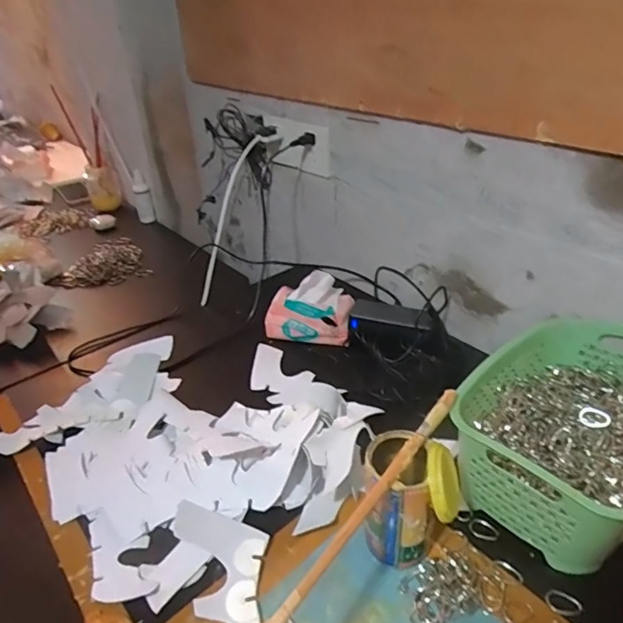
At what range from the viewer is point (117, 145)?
127.5cm

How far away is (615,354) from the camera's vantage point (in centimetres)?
59.2

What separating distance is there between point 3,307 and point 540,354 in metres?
0.862

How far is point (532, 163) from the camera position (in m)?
0.596

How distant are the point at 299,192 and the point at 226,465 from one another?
0.589 metres

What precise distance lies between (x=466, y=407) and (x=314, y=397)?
201 mm

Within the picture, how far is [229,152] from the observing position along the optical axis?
3.674ft

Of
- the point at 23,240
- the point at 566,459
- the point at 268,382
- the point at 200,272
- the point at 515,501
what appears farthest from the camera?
the point at 23,240

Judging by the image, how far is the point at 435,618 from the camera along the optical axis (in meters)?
0.436

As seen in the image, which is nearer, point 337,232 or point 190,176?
point 337,232

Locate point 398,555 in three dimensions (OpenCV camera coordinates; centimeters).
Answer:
(8.0, 22.7, 45.9)

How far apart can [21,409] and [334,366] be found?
19.16 inches

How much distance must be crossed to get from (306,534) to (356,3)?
676 millimetres

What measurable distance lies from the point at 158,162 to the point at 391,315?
0.747 meters

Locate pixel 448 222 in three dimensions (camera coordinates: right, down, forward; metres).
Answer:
(0.202, -0.131, 0.726)

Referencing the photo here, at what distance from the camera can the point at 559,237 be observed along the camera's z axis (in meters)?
0.610

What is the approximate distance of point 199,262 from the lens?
0.901 meters

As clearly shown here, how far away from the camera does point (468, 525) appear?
511mm

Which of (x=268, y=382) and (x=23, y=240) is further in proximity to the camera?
(x=23, y=240)

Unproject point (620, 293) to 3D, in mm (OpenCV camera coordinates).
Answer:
(360, -21, 575)

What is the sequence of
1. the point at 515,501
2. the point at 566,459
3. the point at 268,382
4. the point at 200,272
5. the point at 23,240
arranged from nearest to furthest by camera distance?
the point at 515,501, the point at 566,459, the point at 268,382, the point at 200,272, the point at 23,240

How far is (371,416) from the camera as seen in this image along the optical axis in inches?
24.95

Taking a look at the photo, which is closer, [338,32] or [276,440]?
[276,440]
